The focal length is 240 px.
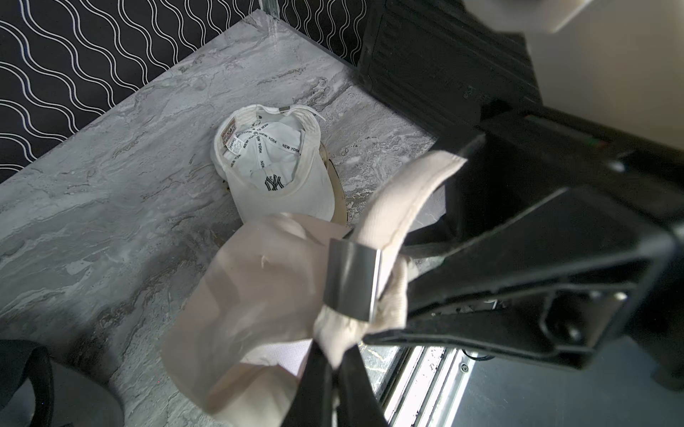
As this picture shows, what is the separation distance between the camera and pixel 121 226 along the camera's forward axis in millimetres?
404

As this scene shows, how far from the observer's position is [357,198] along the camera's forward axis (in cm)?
46.5

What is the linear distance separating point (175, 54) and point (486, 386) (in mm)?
857

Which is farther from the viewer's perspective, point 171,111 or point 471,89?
point 171,111

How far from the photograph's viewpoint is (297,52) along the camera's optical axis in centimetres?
59.4

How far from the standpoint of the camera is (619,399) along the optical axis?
1.213ft

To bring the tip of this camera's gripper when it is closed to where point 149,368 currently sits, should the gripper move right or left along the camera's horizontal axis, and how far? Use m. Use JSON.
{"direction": "left", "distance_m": 0.265}

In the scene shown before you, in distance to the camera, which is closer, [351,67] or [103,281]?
[103,281]

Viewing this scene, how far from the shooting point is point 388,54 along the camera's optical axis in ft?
1.500

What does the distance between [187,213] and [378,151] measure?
0.381 meters

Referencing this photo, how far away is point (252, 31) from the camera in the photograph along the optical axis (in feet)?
1.998

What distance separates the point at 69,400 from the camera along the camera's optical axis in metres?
0.288

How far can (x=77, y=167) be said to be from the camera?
43.4cm

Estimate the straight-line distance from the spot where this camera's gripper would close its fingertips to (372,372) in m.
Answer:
0.331

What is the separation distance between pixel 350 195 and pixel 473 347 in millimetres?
371

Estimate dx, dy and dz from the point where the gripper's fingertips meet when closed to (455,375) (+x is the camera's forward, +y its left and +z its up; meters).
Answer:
(0.268, -0.180, -0.197)

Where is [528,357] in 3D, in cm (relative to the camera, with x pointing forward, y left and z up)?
(9.7, -7.8, -5.9)

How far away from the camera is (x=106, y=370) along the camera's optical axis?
33.2cm

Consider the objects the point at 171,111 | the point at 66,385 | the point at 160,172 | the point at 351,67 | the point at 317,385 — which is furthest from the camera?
the point at 351,67

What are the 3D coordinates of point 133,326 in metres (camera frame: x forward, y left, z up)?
(0.354, 0.302, -0.173)

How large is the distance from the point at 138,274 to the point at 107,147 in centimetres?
25.0

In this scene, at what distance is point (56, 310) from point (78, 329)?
0.154 ft

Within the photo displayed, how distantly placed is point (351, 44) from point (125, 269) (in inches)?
25.83

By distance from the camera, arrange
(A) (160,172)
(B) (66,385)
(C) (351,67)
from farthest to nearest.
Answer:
(C) (351,67)
(A) (160,172)
(B) (66,385)

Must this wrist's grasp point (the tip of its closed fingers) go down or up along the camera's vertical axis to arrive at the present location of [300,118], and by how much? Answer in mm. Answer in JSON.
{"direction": "up", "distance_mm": 201}

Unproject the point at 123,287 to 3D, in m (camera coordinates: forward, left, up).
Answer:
(0.371, 0.332, -0.125)

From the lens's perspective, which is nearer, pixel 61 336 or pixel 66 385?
pixel 66 385
